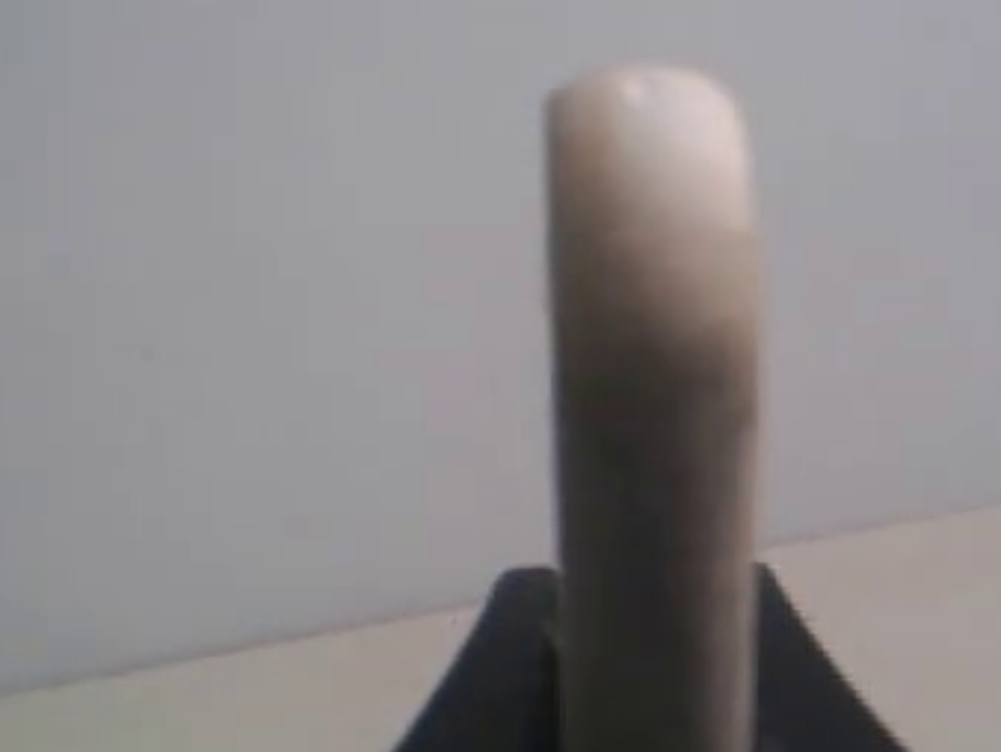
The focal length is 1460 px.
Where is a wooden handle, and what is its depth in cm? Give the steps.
Position in the image: (653, 193)
Endpoints: (560, 555), (749, 550)
Size in pixels = √((749 - 560)² + (555 - 550)²) = 189 px
Actual size ≈ 1.0 cm
Distance = focal length · actual size / size in pixels = 1460 · 1.0 / 189 = 7.7 cm
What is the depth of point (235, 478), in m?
0.522
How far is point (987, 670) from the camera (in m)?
0.488
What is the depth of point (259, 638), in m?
0.550
